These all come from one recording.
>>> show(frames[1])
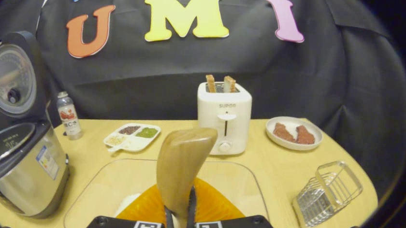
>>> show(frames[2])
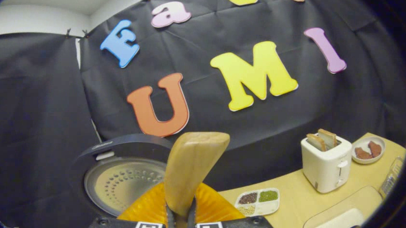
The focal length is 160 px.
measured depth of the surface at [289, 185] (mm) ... 494
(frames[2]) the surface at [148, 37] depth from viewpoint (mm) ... 754
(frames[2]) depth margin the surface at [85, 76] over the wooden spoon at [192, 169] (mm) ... 634
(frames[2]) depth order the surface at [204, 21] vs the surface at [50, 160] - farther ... surface at [204, 21]
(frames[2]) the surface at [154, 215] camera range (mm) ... 76
